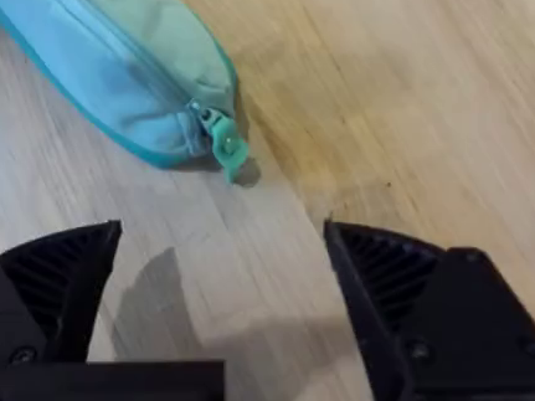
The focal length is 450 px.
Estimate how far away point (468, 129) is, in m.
0.267
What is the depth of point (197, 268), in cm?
26.9
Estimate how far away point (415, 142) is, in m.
0.269
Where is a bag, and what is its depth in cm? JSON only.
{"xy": [123, 47], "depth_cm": 20.2}
